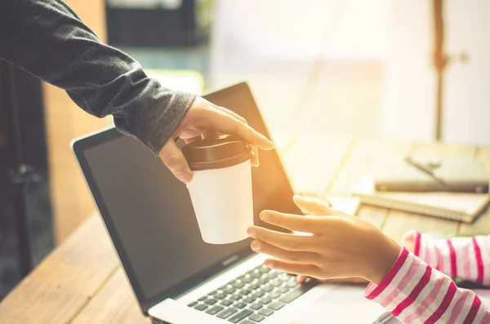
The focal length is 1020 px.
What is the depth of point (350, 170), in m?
2.100
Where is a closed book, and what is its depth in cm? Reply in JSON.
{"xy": [427, 182], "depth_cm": 190.4}
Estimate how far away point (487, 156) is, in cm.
215.2
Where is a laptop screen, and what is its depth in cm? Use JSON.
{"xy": [168, 207], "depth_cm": 154.8}
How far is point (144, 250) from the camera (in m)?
1.502
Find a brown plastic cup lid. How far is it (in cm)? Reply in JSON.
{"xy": [216, 153], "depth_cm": 128.4}
